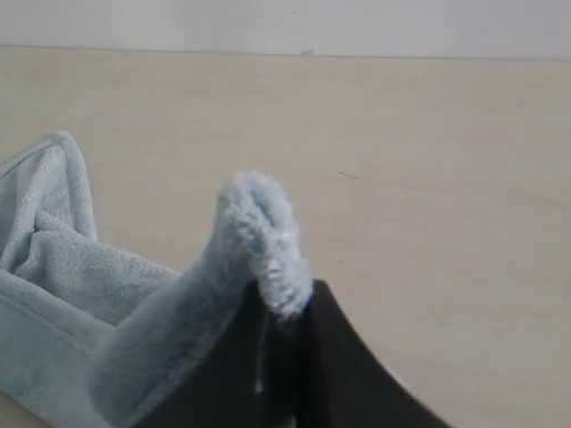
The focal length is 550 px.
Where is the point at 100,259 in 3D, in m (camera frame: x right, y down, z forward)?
(-0.179, 0.043, 0.544)

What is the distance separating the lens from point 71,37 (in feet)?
2.986

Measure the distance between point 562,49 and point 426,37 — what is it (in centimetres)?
16.2

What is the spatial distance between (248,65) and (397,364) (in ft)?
1.681

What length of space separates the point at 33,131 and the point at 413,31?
52.7cm

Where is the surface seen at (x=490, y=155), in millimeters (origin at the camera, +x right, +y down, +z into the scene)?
(218, -63, 585)

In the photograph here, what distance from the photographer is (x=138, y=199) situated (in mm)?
622

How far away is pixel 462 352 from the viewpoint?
43.8 cm

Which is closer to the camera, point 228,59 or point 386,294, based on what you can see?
point 386,294

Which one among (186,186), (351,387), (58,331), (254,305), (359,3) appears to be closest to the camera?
(351,387)

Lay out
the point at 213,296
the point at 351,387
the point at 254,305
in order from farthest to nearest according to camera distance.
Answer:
the point at 213,296, the point at 254,305, the point at 351,387

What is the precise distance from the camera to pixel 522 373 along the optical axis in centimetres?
41.9

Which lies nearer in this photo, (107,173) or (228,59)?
(107,173)

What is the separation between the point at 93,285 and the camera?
1.733 ft

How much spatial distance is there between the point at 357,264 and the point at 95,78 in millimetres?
545

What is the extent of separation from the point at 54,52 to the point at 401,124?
618mm

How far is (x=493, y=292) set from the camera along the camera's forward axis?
0.470 metres

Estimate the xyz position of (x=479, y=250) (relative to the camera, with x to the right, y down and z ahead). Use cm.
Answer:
(17.5, 3.2, 50.2)

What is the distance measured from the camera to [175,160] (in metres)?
0.663

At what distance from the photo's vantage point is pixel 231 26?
792mm

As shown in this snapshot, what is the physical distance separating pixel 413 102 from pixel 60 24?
23.60 inches

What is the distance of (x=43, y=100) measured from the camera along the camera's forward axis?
81.3cm

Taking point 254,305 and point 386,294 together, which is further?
point 386,294
